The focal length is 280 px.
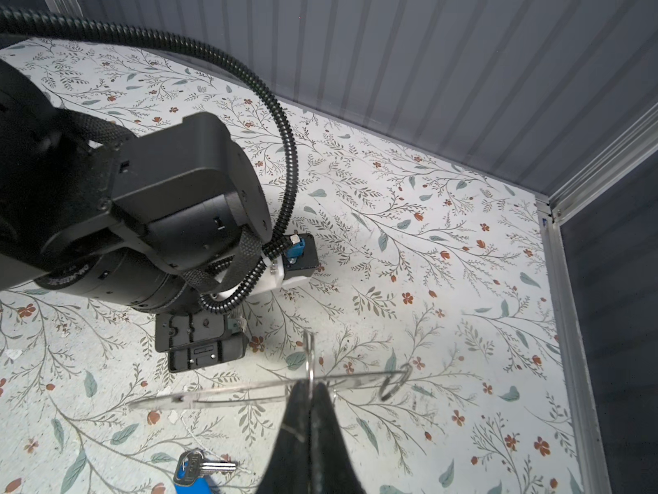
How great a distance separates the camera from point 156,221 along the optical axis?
5.25 inches

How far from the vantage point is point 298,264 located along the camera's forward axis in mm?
238

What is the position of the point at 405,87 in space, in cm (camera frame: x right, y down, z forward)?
(14.5, -28.9, 53.9)

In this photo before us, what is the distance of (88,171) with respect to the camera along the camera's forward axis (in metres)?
0.130

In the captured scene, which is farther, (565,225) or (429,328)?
(565,225)

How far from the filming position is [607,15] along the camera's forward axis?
397mm

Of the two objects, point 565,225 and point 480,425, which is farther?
point 565,225

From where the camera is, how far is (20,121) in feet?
0.369

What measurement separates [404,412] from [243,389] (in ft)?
0.583

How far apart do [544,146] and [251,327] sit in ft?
1.967

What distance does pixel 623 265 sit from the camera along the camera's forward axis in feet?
1.450

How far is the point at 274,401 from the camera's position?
0.293 m

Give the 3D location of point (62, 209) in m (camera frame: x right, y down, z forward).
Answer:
(-0.125, -0.017, 0.121)

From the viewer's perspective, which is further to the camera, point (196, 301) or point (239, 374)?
point (239, 374)

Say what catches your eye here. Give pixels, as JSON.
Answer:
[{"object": "large flat grey keyring", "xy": [187, 399]}]

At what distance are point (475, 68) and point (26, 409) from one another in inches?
28.64

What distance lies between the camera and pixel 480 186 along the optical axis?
55.3 cm

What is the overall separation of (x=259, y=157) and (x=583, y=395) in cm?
56.6
